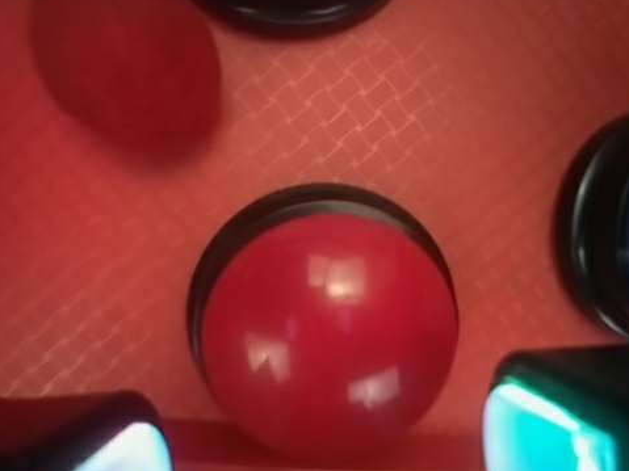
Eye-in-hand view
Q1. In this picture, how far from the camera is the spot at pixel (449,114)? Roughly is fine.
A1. 0.15 metres

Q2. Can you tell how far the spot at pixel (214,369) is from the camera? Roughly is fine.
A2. 0.11 metres

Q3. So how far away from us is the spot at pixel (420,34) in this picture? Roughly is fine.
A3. 0.14 metres

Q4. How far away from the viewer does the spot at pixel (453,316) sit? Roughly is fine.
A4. 0.12 metres

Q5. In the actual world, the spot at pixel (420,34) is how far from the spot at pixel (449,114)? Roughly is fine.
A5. 0.03 metres

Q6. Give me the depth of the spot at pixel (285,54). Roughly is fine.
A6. 0.14 metres

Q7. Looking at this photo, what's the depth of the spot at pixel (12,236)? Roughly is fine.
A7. 0.14 metres

